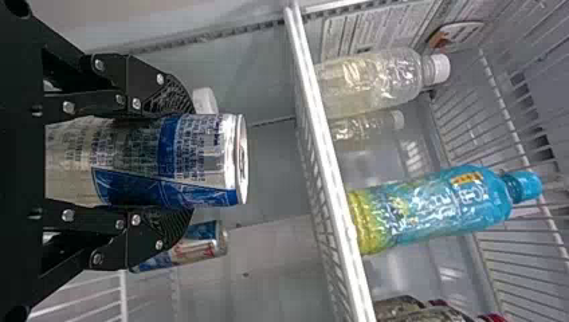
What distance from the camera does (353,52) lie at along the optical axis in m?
0.407

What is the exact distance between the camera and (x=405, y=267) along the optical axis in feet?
1.788

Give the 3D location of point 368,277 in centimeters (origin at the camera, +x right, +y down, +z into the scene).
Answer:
(14.8, 22.0, 54.3)

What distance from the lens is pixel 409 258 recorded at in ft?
1.799

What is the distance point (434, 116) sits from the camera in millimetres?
580

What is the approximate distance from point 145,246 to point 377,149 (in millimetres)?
524

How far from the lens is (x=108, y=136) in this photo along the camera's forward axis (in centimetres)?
14.5

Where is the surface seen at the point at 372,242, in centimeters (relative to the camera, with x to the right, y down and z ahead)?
(7.7, 7.6, 26.8)

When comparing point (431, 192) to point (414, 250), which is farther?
point (414, 250)

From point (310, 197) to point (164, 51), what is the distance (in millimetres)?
344

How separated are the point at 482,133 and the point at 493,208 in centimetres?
24.1

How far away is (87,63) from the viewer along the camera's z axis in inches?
4.30

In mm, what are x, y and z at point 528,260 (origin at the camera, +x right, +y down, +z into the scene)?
(386, 164, 466)

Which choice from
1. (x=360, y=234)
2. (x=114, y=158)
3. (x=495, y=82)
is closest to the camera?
(x=114, y=158)

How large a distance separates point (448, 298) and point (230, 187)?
55.6 centimetres

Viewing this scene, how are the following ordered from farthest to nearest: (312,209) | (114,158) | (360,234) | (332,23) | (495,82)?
(312,209), (495,82), (332,23), (360,234), (114,158)

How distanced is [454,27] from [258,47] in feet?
0.875

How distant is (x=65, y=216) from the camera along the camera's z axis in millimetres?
95

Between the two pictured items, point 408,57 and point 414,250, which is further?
point 414,250

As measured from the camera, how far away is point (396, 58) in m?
0.290

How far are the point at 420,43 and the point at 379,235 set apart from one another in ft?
1.003

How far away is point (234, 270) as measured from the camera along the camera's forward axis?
0.541 m
